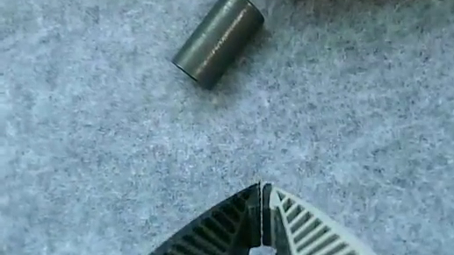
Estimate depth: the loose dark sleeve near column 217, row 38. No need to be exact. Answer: Depth: 14 centimeters.
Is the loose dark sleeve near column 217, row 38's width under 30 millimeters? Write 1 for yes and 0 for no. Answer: 1
